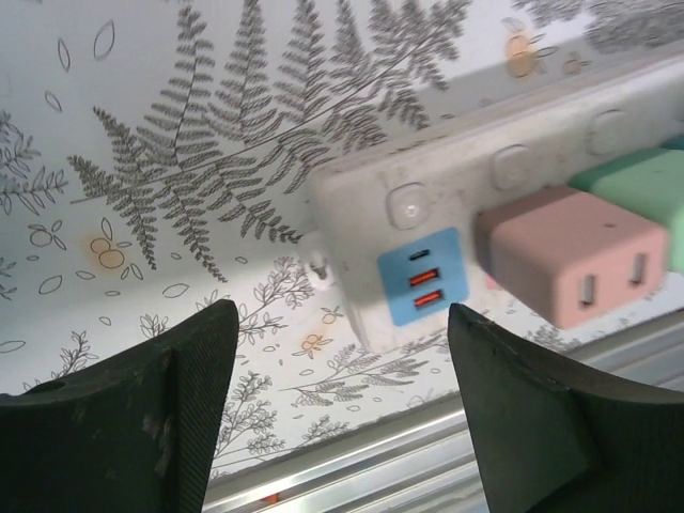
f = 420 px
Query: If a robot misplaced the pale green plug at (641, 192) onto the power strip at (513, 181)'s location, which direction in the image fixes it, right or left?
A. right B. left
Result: A. right
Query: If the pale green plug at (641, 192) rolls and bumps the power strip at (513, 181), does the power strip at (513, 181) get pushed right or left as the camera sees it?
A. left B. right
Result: A. left
